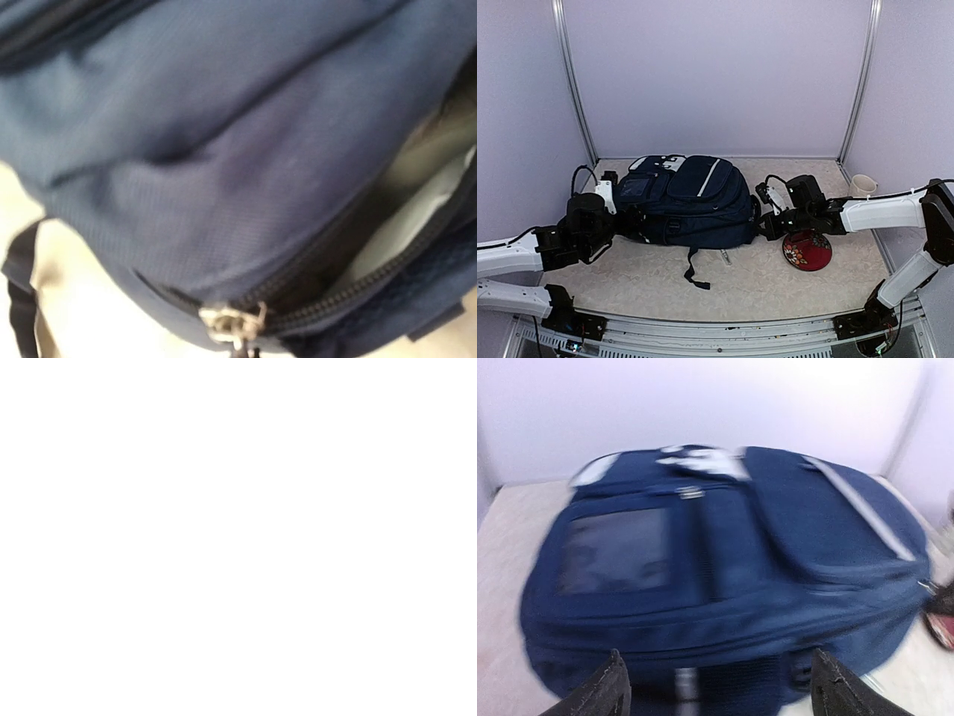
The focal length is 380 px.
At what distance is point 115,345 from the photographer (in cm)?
21.7

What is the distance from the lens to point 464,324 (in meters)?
0.15

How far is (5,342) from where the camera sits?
9.82 inches

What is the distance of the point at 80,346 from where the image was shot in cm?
22.8

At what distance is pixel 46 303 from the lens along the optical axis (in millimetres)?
259

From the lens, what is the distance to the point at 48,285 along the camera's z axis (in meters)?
0.27
